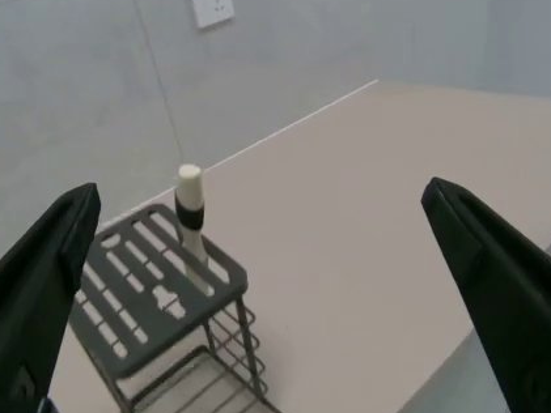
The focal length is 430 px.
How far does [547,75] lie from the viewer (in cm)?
150.8

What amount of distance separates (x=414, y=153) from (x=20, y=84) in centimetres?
67.0

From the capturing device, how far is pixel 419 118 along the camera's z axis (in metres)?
0.957

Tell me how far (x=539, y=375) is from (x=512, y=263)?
0.024 meters

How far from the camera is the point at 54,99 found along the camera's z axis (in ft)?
2.105

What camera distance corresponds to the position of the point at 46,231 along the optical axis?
0.100 meters

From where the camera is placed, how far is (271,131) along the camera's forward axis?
0.976 metres

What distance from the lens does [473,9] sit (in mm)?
1389

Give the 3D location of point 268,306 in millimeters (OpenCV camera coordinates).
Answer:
(-10, 126, 535)

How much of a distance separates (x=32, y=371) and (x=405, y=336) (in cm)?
44.3

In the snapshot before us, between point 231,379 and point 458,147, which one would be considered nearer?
point 231,379

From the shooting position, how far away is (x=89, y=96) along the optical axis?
0.677m

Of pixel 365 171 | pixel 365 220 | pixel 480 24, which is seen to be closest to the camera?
pixel 365 220

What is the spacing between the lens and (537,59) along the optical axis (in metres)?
1.504

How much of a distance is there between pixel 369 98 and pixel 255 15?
391 mm

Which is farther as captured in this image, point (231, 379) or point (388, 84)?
point (388, 84)

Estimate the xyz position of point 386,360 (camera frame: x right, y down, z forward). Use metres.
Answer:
(0.112, 0.158, 0.445)

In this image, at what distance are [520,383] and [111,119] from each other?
0.728 m

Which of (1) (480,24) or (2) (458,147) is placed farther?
(1) (480,24)

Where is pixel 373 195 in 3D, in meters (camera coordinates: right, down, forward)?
(0.156, -0.017, 0.716)

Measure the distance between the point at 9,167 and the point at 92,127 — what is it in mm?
144

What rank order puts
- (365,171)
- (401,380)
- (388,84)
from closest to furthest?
(401,380) < (365,171) < (388,84)

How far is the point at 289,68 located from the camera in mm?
948
